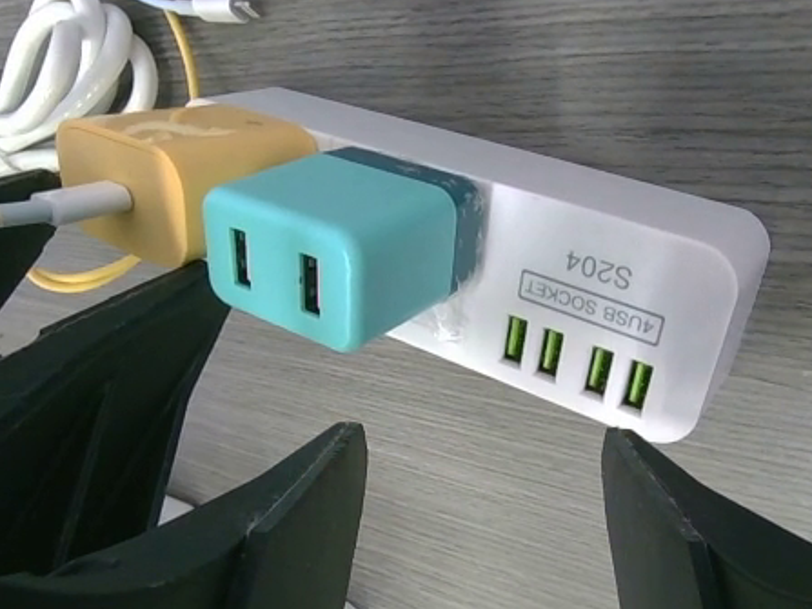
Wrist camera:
**Question:** Which side edge of the image is the yellow plug at (169, 155) not nearer to than the teal plug at (335, 246), left or right?
**Answer:** Right

**Question:** Sliding the yellow plug at (169, 155) straight sideways out of the frame, which way is the shorter trip, right or left?
**Answer:** Left

